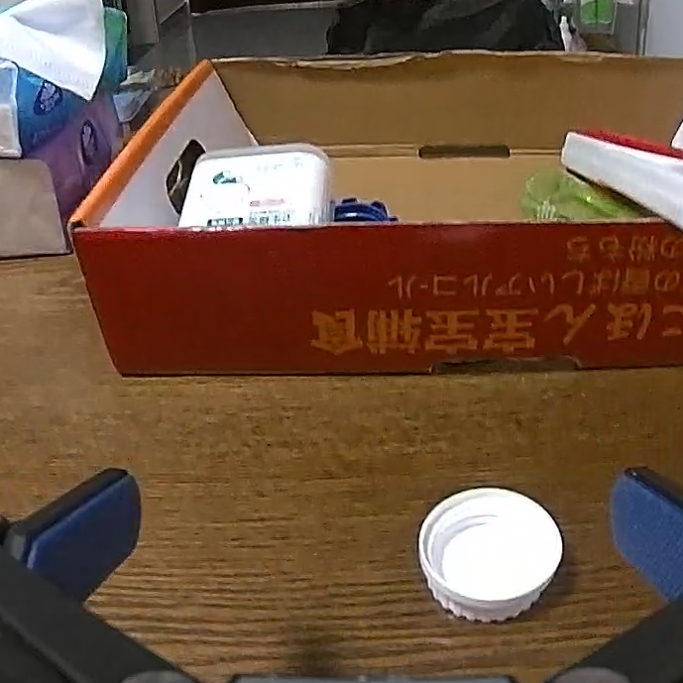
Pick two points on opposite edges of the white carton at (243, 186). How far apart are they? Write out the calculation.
Real span ≈ 6.2 cm
Edges: (188, 188), (331, 185)
Span in the image = √((331 − 188)² + (188 − 185)²) = 143 px
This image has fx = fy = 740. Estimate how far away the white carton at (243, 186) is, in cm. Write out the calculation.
Distance = focal length × real span / span in the image = 740 × 6.2 / 143 = 32.1 cm
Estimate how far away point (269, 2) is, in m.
4.405
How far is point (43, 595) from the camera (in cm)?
7.4
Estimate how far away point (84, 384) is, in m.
0.292
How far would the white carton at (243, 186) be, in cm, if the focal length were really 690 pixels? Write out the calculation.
Distance = focal length × real span / span in the image = 690 × 6.2 / 143 = 29.9 cm
